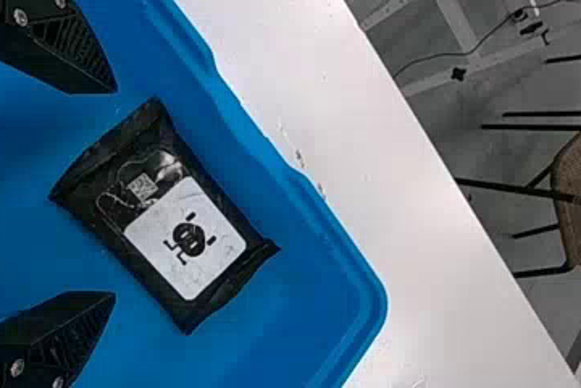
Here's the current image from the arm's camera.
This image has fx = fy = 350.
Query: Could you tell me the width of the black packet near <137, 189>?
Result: roughly 81 millimeters
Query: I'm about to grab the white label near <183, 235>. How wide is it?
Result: 55 millimeters or so.
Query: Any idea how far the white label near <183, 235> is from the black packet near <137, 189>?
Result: My estimate is 42 millimeters.
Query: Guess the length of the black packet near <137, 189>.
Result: Somewhere around 138 millimeters.
